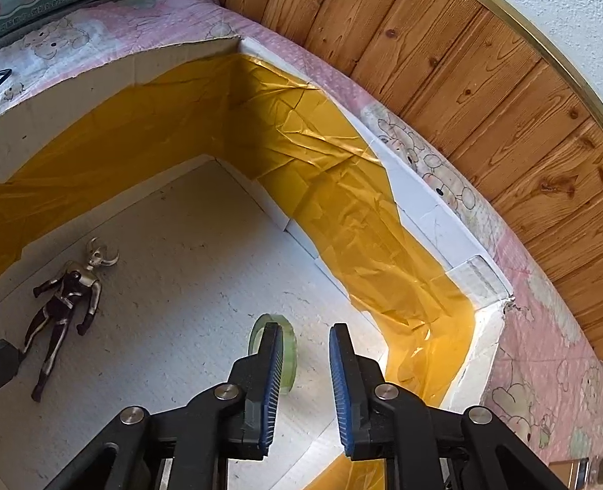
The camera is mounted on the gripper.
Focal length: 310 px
Under 3 in from the camera, the point at [277, 128]?
Options: No | Yes
No
Which has more distance from the camera: the point at [263, 40] or the point at [86, 294]?
Options: the point at [86, 294] | the point at [263, 40]
the point at [263, 40]
camera distance: the point at [78, 443] less than the point at [406, 106]?
Options: Yes | No
Yes
